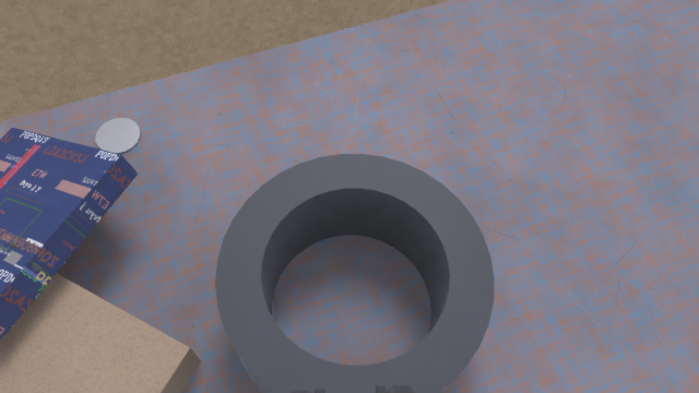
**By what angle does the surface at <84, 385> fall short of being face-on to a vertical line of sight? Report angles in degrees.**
0°

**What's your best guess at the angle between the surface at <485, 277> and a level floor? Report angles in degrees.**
0°

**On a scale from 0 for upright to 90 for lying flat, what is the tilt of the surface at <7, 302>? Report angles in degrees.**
23°

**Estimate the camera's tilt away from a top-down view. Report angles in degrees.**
29°

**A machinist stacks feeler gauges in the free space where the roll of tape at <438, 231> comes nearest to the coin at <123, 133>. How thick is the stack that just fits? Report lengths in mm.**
92 millimeters

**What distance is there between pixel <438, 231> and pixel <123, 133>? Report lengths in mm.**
184 millimeters

